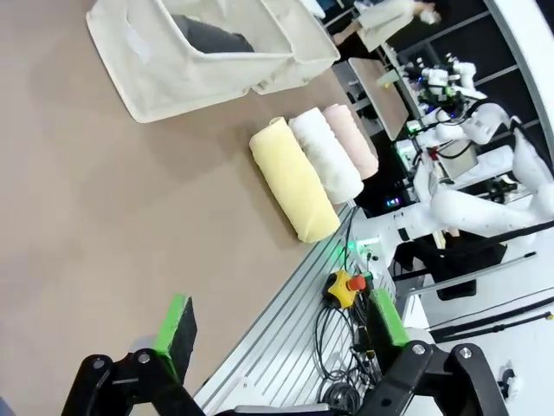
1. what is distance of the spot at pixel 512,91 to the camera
Roughly 3210 millimetres.
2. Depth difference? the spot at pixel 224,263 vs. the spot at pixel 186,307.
Just about 293 millimetres.
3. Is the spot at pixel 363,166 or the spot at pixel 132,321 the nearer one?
The spot at pixel 132,321 sits closer.
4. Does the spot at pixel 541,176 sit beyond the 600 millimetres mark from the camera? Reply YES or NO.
YES
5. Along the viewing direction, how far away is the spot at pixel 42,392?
195 millimetres, roughly.
